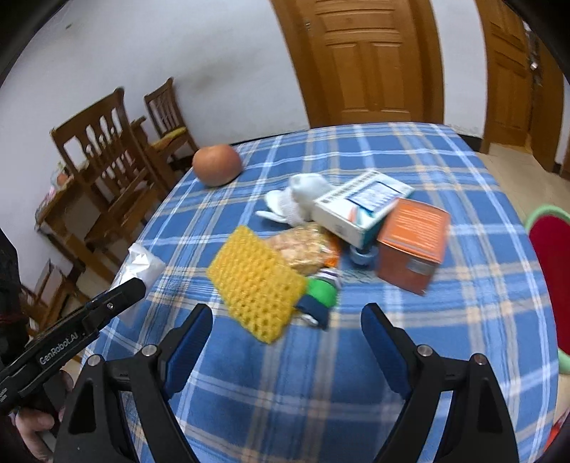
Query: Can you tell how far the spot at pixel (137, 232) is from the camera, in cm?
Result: ~89.1 cm
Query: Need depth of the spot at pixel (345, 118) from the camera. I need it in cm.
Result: ~145.7 cm
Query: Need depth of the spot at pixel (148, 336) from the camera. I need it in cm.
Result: ~18.4 cm
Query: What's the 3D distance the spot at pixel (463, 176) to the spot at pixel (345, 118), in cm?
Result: ~158.5 cm
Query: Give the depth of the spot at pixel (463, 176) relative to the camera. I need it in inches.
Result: ~7.7 in
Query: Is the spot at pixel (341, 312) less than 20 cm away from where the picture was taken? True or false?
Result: true
